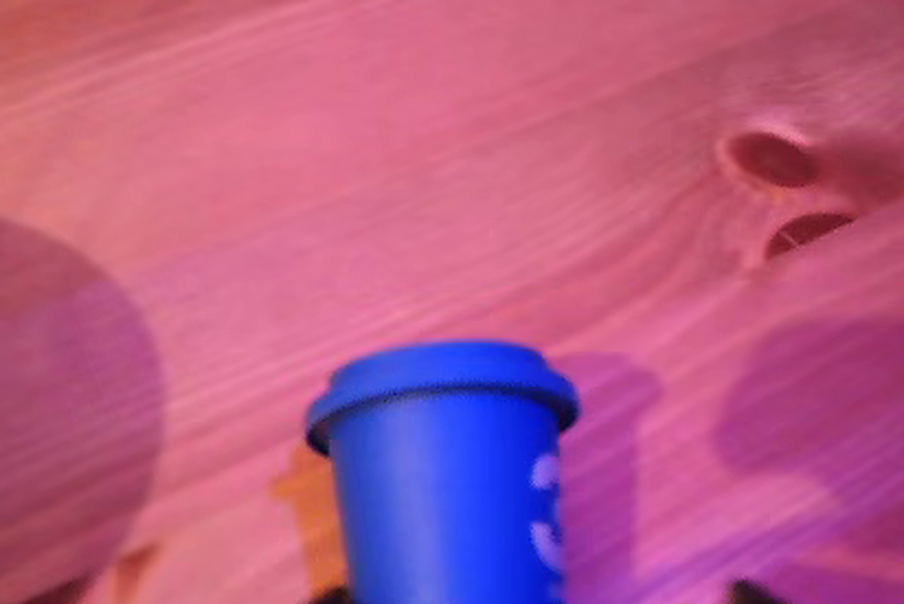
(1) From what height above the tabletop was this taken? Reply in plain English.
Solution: The camera is at 0.139 m.
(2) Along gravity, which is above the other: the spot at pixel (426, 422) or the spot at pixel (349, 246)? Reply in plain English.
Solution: It's the spot at pixel (426, 422).
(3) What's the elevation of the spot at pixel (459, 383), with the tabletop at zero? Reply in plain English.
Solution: It's 0.033 m up.
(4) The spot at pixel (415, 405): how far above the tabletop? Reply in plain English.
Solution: Its height is 0.031 m.
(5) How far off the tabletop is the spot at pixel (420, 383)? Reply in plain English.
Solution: Its height is 0.033 m.
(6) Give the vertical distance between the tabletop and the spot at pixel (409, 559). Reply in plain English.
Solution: Its height is 0.025 m.
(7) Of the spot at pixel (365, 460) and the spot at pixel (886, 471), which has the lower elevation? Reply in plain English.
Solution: It's the spot at pixel (886, 471).
